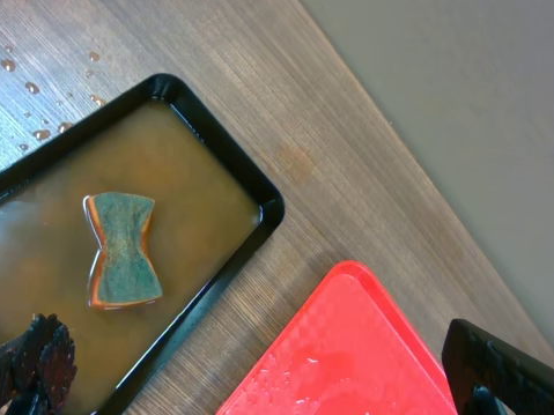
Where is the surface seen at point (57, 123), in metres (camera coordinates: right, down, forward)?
(-0.196, -0.075, 0.322)

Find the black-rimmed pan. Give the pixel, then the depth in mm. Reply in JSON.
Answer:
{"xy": [268, 207], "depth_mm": 396}

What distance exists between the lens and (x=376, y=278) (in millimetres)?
460

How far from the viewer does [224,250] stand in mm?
374

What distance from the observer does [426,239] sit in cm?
56.2

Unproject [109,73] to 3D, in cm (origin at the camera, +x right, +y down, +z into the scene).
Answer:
(-16.6, -13.3, 36.1)

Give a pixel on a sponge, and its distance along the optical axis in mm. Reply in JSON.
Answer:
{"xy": [124, 249], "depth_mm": 297}

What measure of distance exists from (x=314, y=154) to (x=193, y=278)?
0.23 m

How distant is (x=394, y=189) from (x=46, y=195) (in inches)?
17.35

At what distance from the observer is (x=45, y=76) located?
0.33m

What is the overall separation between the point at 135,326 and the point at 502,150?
504mm

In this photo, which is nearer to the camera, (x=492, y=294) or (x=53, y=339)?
(x=53, y=339)

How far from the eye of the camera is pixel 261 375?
0.37 m

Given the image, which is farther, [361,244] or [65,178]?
[361,244]

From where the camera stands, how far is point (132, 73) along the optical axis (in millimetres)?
375

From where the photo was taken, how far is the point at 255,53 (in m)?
0.47

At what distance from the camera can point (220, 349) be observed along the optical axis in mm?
353

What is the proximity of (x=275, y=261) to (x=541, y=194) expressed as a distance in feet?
1.27

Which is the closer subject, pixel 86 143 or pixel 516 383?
pixel 516 383
